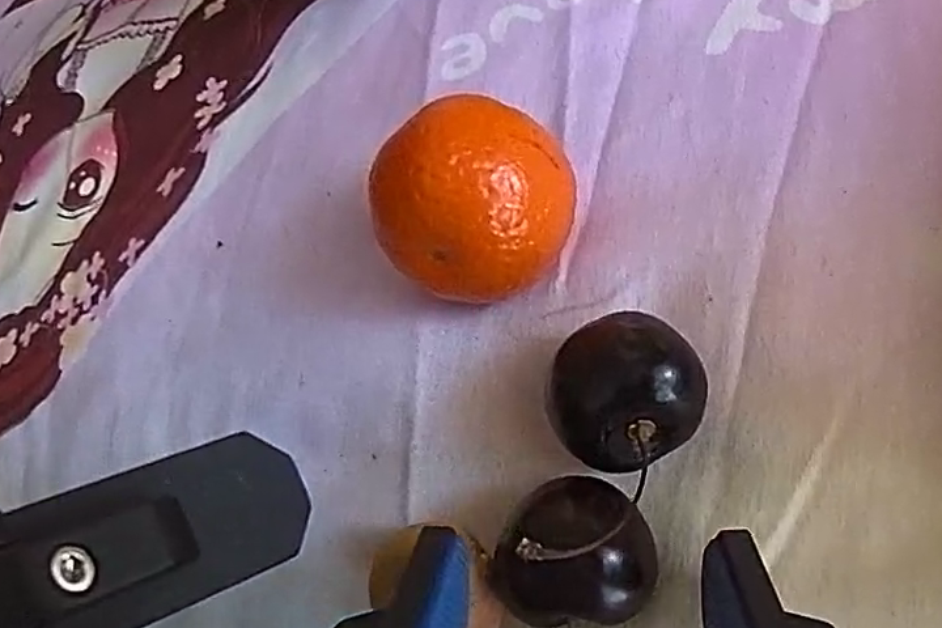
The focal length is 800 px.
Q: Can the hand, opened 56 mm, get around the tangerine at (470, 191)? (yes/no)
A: yes
